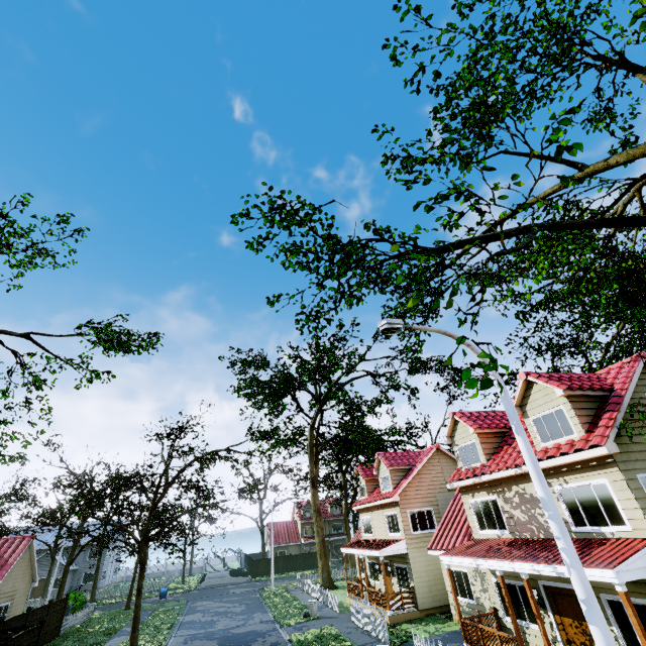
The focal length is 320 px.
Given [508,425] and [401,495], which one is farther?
[401,495]

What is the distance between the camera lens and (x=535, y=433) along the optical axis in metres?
12.7

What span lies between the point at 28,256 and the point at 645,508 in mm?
30867

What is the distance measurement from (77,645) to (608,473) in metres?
31.5

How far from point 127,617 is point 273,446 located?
20002mm

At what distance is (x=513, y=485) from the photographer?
1336cm

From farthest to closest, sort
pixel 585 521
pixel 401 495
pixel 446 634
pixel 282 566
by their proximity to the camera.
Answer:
pixel 282 566
pixel 401 495
pixel 446 634
pixel 585 521

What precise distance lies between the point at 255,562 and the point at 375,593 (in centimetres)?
3497

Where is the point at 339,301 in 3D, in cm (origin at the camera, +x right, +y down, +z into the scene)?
(53, -69, 1022)

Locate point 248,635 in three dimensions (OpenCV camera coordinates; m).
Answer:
(-4.63, 19.51, 20.17)

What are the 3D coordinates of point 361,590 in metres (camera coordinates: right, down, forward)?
(2.72, 18.78, 22.64)

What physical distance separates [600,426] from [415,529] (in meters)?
15.4

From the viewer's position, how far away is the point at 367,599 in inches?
916

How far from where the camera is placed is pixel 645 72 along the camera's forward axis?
30.0 ft

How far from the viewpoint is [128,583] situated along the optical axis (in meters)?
54.5

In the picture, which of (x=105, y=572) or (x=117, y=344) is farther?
(x=105, y=572)

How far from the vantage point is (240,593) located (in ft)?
117

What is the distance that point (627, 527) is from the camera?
31.2 feet

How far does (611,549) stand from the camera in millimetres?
9094

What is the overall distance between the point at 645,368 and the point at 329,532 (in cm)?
5692

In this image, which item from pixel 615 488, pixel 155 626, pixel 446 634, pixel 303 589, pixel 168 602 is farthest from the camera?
pixel 168 602

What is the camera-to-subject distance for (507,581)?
13.4 meters

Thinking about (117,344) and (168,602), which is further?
(168,602)
